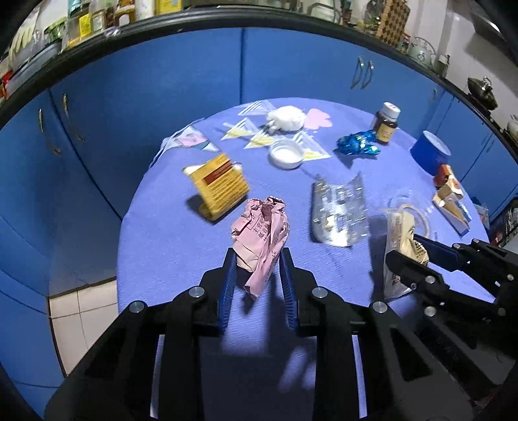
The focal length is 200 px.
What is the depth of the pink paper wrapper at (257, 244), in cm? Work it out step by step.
Physical span ≈ 3.0 cm
Edge pixels: (231, 232), (278, 254)
Span in the image = √((278 − 231)² + (254 − 232)²) = 52 px
Distance from the camera = focal length × physical span / span in the image = 200 × 3.0 / 52 = 11.5 cm
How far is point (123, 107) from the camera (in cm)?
26.4
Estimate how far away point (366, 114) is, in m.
0.356
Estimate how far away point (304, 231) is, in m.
0.174
